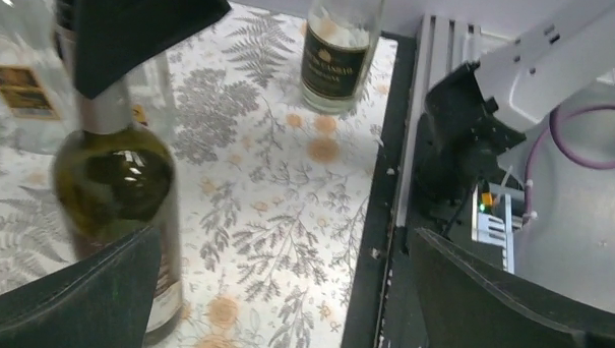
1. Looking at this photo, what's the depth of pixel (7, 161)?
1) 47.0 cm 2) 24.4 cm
1) 47.0 cm
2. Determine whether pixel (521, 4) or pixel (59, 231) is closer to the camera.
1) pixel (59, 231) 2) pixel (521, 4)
1) pixel (59, 231)
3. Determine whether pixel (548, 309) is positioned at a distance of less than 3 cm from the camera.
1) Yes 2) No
2) No
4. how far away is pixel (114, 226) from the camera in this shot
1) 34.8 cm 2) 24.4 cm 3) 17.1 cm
2) 24.4 cm
